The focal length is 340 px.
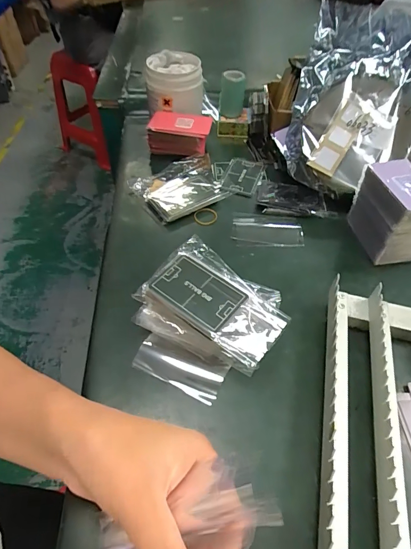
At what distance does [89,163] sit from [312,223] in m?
1.662

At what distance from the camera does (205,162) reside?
551mm

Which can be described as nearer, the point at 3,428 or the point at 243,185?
the point at 3,428

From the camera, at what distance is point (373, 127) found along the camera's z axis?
18.34 inches

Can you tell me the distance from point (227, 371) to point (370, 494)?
0.481 ft

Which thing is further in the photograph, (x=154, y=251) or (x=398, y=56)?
(x=398, y=56)

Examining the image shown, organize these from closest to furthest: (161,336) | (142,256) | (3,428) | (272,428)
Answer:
(3,428), (272,428), (161,336), (142,256)

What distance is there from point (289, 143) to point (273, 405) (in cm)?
38.0

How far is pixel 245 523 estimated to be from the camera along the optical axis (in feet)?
0.584

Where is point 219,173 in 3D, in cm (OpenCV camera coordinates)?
(2.2, -15.7, 53.4)

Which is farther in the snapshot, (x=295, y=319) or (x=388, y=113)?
(x=388, y=113)

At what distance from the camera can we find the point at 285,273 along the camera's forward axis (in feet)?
1.369

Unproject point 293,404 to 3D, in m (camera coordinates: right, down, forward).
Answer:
(0.080, 0.119, 0.314)

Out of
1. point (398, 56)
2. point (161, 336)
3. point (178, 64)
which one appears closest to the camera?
point (161, 336)

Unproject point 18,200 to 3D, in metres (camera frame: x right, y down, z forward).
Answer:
(-0.846, -0.337, 1.557)

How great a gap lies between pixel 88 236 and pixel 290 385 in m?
1.330

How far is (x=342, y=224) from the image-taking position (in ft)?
1.572

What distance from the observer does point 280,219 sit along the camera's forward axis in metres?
0.477

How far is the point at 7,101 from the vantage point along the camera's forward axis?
2122 mm

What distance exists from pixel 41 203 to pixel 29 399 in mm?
1619

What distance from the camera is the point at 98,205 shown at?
1605 mm

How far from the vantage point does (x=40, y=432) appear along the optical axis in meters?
0.215

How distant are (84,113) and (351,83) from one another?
1.904 m
